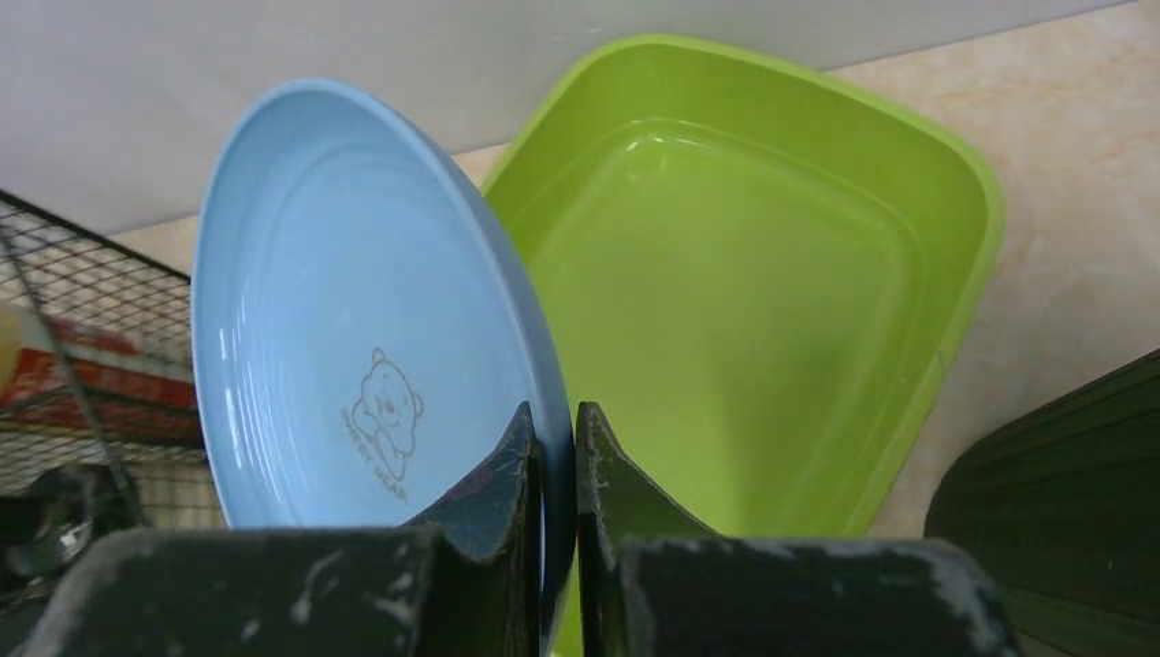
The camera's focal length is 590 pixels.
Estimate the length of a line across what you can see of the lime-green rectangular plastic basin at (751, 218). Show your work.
Real size ~ 27.9 cm
Edge pixels: (496, 169), (940, 381)
Size in the image = sqrt((940 - 496)**2 + (381 - 169)**2) = 492 px
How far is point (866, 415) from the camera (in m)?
0.348
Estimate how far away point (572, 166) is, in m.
0.427
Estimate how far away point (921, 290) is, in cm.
36.3
